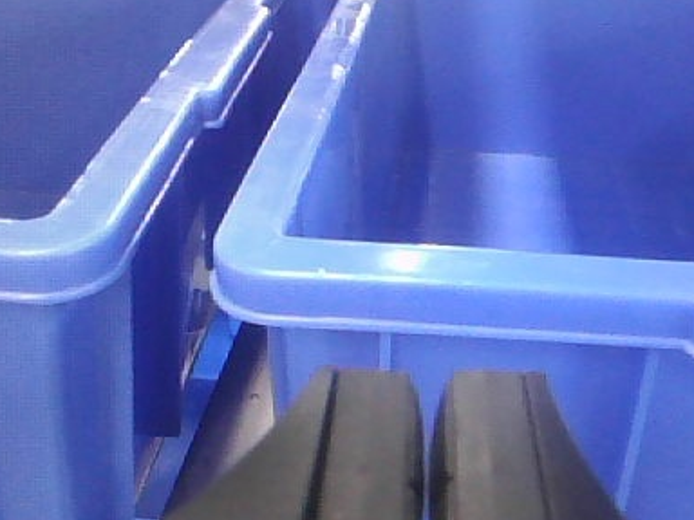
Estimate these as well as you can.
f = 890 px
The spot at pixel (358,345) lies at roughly 225 mm from the camera.
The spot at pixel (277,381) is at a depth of 243 mm.
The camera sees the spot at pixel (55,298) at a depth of 231 mm.
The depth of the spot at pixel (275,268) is 215 mm.
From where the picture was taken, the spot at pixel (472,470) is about 92 mm away.
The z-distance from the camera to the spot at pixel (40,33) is 541 mm.
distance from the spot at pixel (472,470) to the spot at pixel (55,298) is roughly 164 mm
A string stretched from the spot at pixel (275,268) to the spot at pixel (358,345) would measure 30 mm.
